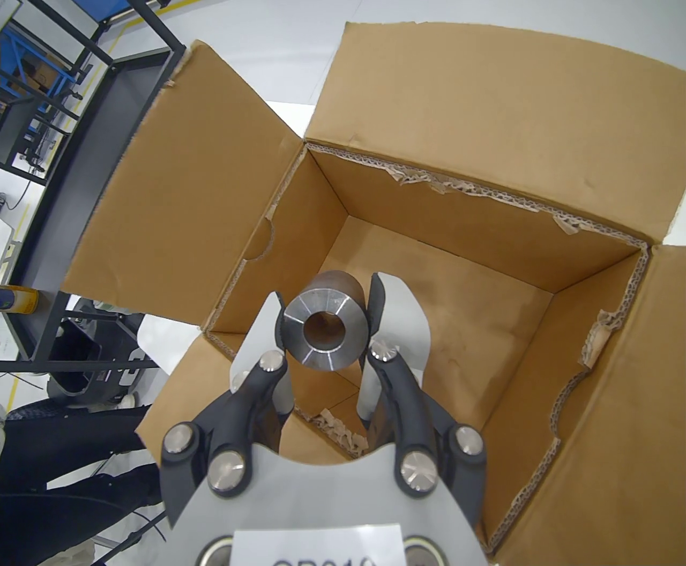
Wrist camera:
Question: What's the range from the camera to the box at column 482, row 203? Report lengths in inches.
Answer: 8 in.

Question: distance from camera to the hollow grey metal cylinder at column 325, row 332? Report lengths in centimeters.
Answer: 11 cm.

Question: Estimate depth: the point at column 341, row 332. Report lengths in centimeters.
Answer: 11 cm.

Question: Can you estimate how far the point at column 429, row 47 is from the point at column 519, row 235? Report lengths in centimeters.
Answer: 19 cm.

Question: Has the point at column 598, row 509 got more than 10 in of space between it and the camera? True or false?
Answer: False.

